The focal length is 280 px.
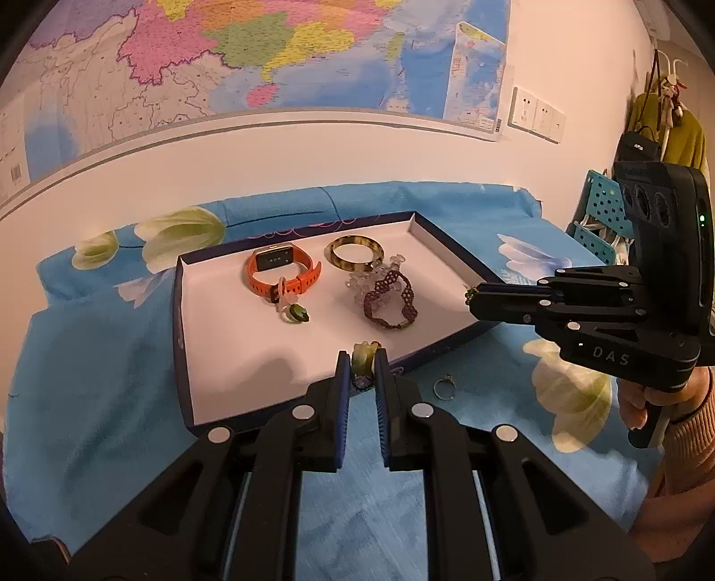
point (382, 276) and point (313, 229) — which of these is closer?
point (382, 276)

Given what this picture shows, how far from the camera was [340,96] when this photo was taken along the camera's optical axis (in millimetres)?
290

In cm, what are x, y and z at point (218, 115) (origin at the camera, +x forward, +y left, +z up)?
(24.2, 16.5, 20.1)

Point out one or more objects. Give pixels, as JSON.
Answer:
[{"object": "dark red beaded bracelet", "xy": [390, 304]}, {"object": "blue flowered cloth", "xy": [90, 425]}, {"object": "shallow tray", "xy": [188, 340]}, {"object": "map", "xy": [268, 58]}, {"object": "small green ring", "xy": [298, 314]}, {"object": "orange watch", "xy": [280, 271]}]

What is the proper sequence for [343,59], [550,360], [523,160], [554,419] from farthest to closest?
[523,160], [343,59], [550,360], [554,419]

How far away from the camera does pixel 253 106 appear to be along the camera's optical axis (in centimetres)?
25.5

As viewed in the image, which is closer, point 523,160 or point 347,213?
point 347,213

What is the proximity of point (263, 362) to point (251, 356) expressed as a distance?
0.011m

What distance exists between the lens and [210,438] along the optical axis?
0.062 metres

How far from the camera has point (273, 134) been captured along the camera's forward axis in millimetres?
290

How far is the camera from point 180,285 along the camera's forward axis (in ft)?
0.709

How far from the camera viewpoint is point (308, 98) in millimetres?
276

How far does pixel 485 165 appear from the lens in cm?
46.5

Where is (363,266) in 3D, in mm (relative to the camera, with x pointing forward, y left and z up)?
(286, -4, 22)

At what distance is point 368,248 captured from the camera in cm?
32.7

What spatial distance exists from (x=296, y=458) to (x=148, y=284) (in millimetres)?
285

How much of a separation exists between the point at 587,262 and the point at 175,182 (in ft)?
2.207

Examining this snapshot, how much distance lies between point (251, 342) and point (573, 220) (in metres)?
1.128
